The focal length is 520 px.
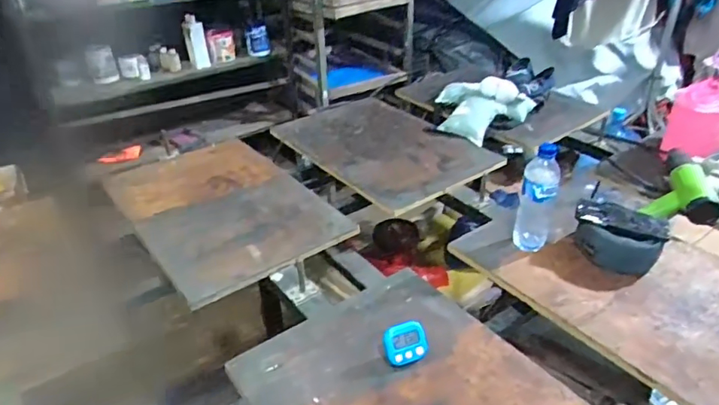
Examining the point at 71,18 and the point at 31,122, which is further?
the point at 31,122

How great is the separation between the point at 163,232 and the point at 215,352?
97.1 cm

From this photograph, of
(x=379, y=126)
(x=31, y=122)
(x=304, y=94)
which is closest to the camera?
(x=379, y=126)

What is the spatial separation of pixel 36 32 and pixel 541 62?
2.216 meters

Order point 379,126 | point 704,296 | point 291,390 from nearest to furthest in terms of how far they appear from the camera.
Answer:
point 291,390, point 704,296, point 379,126

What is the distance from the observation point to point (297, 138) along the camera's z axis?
1.612 m

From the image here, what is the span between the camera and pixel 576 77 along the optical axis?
2488mm

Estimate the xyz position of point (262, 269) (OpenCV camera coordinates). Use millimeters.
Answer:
(-204, 139, 1091)

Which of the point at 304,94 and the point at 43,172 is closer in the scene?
the point at 43,172

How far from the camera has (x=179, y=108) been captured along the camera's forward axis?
2670 mm

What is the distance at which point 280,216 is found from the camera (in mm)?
1227

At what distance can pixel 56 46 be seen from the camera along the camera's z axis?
7.269ft

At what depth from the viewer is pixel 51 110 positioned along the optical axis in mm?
2376

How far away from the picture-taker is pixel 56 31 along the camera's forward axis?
217.5 centimetres

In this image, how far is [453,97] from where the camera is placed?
5.579 ft

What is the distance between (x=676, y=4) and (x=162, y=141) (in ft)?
8.282

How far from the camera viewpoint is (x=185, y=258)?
1.107 meters

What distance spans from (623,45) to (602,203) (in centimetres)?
133.9

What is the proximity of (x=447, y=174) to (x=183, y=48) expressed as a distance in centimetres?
164.8

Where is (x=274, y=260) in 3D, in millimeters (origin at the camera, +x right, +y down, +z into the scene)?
(-181, 122, 1110)

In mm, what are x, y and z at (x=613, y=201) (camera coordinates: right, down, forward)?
(702, -3, 1443)

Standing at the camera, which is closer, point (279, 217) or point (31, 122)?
point (279, 217)

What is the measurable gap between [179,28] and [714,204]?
2.176m
